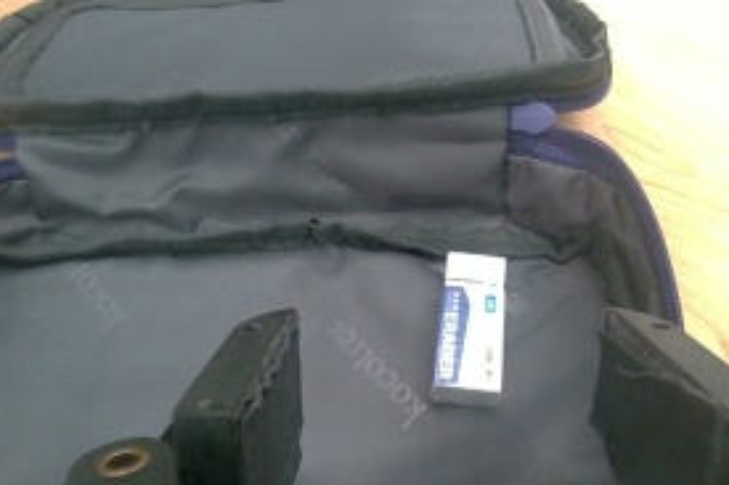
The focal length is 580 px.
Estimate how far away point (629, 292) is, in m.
0.16
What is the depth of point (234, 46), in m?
0.20
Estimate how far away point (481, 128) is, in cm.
17.3
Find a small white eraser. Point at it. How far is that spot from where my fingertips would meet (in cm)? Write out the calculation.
Where the fingertips would meet: pixel (444, 351), depth ≈ 11.2 cm
Small white eraser: pixel (470, 327), depth ≈ 15.4 cm
Forward = object depth - fingertip depth = 15.4 - 11.2 = 4.2 cm
Right of the fingertips ≈ 1.0 cm
Down from the fingertips ≈ -0.4 cm
Straight-line distance = √(forward² + right² + down²) = √(4.2² + 1.0² + (-0.4)²) = 4.3 cm
